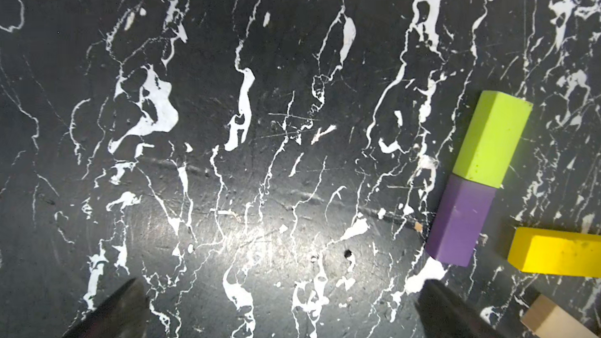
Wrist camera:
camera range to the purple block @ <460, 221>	20 centimetres
